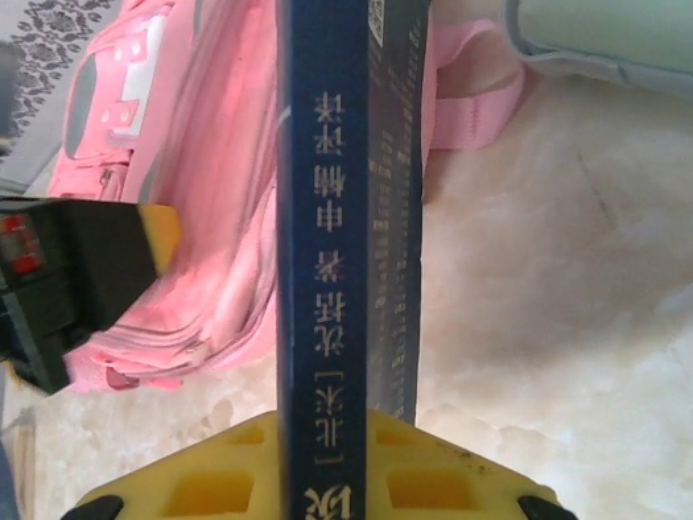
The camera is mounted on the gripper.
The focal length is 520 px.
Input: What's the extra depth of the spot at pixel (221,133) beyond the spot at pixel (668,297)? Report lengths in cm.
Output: 9.2
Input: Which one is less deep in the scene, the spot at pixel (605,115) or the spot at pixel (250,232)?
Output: spot at pixel (605,115)
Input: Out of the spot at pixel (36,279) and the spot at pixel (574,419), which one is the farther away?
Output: spot at pixel (574,419)
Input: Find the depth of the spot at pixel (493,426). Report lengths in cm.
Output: 23.1
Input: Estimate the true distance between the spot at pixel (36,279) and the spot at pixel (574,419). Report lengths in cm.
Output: 20.9
